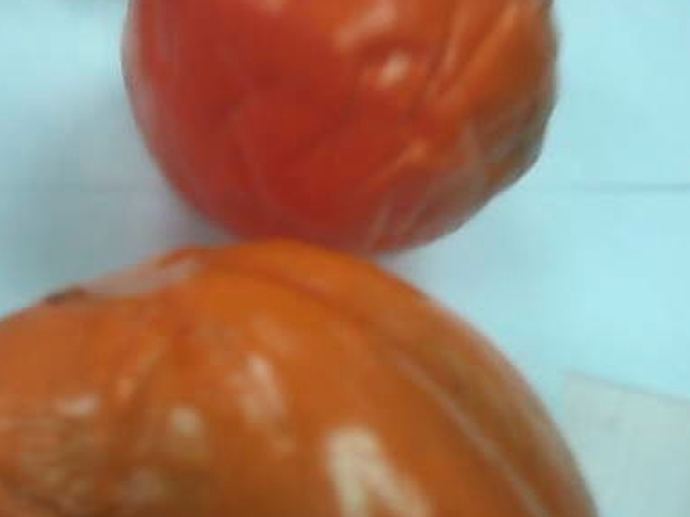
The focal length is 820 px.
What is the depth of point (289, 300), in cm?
7.5
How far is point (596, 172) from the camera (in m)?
0.193
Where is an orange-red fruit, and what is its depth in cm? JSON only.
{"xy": [340, 40], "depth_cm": 10.9}
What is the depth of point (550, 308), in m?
0.169
